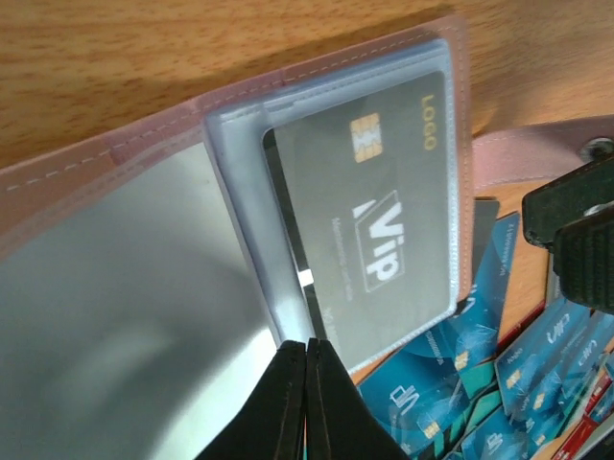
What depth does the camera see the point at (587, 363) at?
About 27.2 centimeters
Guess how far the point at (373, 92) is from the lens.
About 9.2 centimeters
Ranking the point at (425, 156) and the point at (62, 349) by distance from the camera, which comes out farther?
The point at (425, 156)
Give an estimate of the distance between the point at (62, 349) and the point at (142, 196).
About 4.0 centimeters
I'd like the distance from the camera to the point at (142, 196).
About 8.2 centimeters
